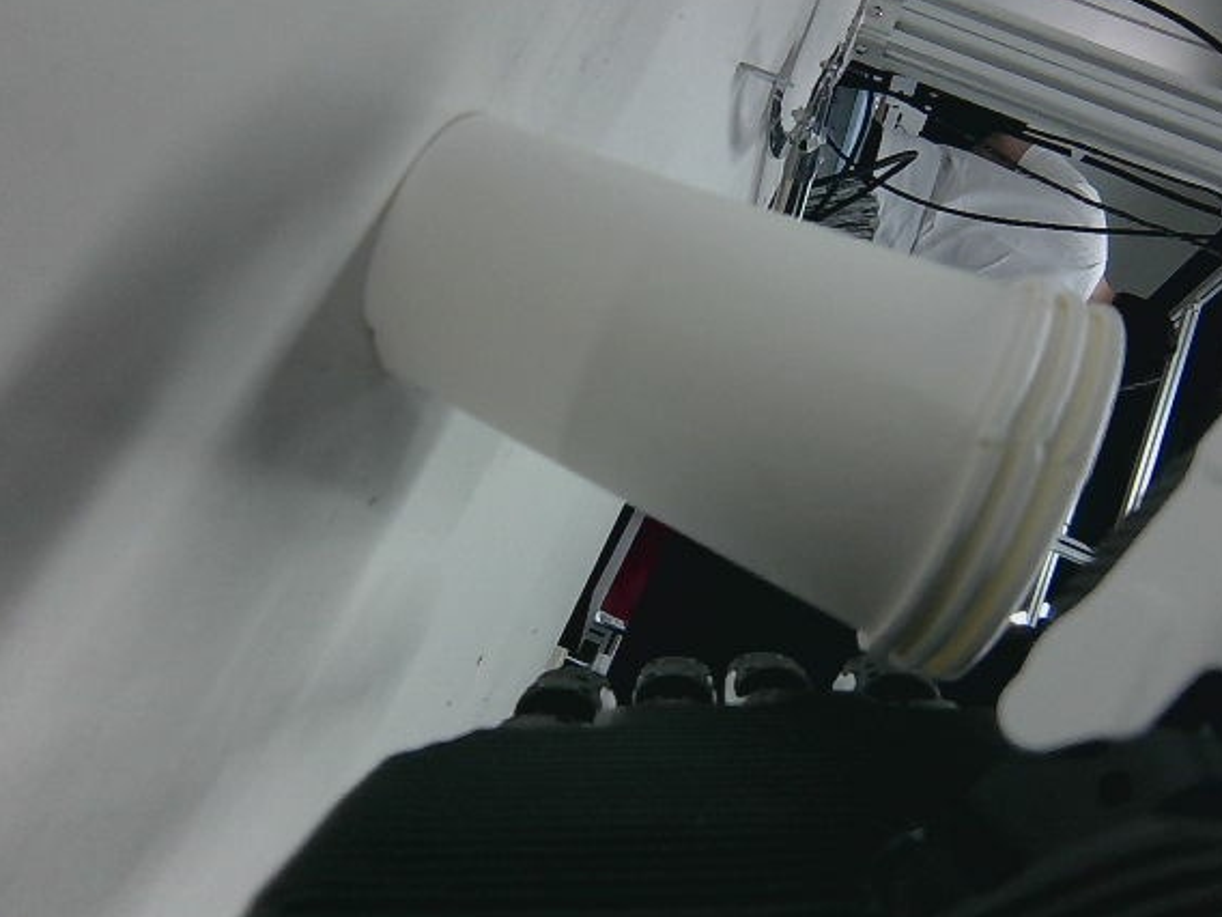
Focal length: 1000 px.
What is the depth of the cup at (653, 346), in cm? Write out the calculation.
Real span ≈ 12.3 cm
Edges: (380, 237), (1067, 512)
Span in pixels = √((1067 − 380)² + (512 − 237)²) = 740 px
Distance from the camera = focal length × real span ÷ span in pixels = 1000 × 12.3 ÷ 740 = 16.6 cm
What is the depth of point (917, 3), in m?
0.728
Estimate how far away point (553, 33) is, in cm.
21.5
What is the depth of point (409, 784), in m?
0.093
